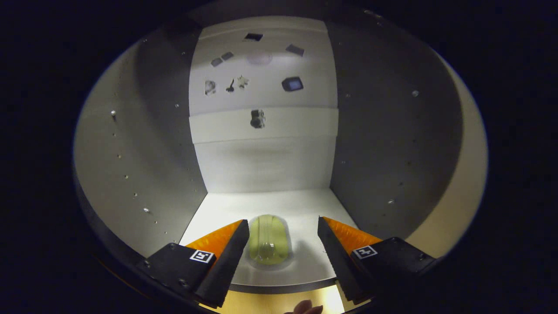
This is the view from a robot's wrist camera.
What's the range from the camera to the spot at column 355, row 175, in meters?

0.261 m

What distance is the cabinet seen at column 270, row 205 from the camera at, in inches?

12.7 in

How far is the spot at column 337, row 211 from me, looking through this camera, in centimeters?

29.2 cm

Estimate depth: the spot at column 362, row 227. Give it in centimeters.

22.2 cm

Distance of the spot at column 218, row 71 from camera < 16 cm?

no

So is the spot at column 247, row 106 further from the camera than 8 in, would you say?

yes

